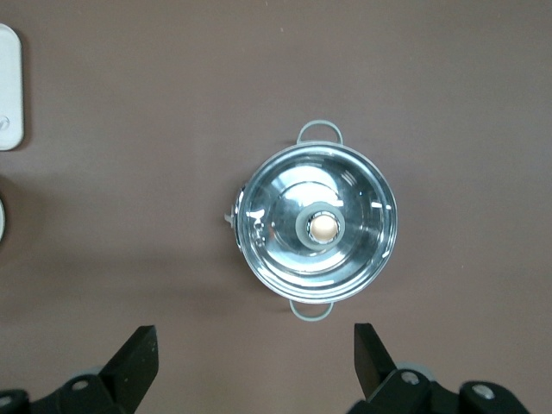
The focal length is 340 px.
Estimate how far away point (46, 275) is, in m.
0.615
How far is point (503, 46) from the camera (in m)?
0.626
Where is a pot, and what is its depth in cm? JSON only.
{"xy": [313, 216], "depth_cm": 44.6}
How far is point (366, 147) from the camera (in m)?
0.626
